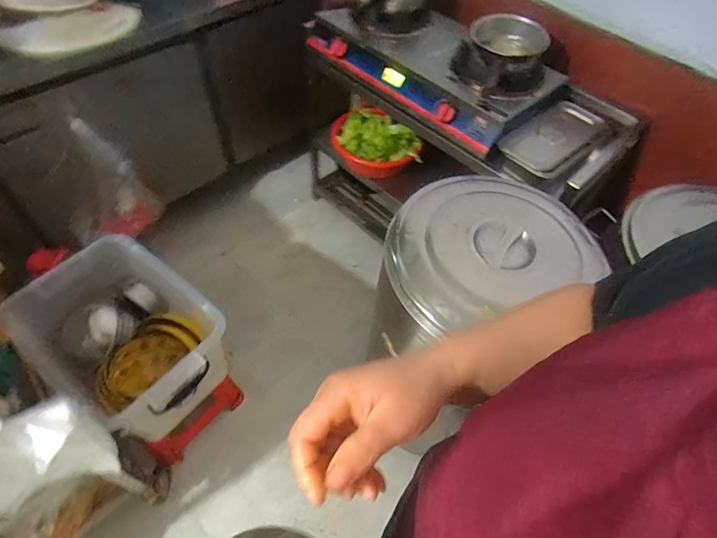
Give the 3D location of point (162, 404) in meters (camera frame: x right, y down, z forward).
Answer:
(-0.418, 0.290, 0.916)

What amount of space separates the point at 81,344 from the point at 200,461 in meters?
0.504

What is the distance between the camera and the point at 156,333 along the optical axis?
109.6cm

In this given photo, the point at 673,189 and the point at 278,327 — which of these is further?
the point at 278,327

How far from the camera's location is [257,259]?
1.737 meters

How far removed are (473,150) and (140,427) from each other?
3.433 feet

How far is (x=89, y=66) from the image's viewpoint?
132.9cm

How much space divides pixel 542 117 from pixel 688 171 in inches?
16.12

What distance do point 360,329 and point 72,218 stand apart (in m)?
0.986

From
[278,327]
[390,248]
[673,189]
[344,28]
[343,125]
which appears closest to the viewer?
[390,248]

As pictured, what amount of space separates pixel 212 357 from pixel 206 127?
1.152m

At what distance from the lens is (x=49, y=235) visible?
1347 mm

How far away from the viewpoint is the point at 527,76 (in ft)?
3.659

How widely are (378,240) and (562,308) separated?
1.416 meters

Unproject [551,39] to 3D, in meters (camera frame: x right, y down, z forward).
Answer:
(0.516, -0.613, 1.134)

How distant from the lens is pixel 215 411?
1.390 meters

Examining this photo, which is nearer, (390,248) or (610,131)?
(390,248)

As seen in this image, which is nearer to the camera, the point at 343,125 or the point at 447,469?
the point at 447,469

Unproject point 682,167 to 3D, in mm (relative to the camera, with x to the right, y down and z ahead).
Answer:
(849, -266, 1109)

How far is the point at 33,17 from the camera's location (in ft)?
4.018

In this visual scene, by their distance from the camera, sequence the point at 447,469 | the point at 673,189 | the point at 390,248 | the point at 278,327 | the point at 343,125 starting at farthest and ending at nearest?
the point at 278,327
the point at 343,125
the point at 673,189
the point at 390,248
the point at 447,469

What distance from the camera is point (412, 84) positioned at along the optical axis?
3.755ft

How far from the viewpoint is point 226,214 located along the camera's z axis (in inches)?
66.31
